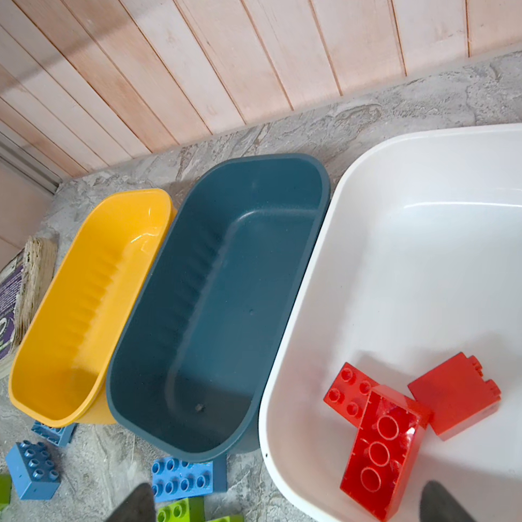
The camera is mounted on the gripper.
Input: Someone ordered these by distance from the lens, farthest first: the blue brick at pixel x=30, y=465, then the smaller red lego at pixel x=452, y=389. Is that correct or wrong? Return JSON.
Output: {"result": "correct"}
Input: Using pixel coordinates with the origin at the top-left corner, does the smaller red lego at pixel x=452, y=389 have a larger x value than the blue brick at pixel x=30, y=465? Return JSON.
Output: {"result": "yes"}
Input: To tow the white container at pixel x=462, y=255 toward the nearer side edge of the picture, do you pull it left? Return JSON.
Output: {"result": "no"}
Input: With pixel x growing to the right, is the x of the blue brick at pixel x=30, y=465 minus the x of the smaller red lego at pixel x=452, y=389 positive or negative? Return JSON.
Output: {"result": "negative"}
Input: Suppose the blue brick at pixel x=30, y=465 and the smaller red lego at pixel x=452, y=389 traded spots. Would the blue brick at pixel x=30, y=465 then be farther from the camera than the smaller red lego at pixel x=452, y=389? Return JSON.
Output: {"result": "no"}
